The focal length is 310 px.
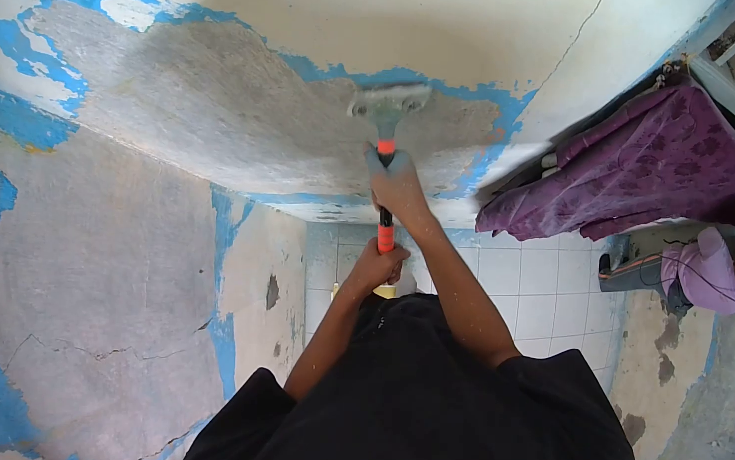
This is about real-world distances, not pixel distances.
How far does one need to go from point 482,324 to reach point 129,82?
1.917 ft

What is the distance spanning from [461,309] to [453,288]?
33 mm

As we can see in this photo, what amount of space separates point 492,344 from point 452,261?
5.31 inches

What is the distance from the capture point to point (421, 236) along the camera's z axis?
37.7 centimetres

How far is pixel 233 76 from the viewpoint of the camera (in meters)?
0.316

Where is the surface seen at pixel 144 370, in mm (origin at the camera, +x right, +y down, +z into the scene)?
(-543, 353, 548)

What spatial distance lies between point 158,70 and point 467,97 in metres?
0.393

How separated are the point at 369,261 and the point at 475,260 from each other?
5.165ft

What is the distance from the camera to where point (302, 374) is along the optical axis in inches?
16.75

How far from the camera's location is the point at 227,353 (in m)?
0.958

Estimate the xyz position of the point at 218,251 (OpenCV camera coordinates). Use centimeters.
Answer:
(-50.0, 7.4, 94.2)

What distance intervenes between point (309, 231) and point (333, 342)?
1.460m

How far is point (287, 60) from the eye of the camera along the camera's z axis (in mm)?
291

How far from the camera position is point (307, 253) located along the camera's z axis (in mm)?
1912

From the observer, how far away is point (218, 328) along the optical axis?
3.004 feet

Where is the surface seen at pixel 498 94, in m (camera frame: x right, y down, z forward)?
(0.168, -0.169, 0.334)

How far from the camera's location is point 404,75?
319 mm

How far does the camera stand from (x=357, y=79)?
331 mm
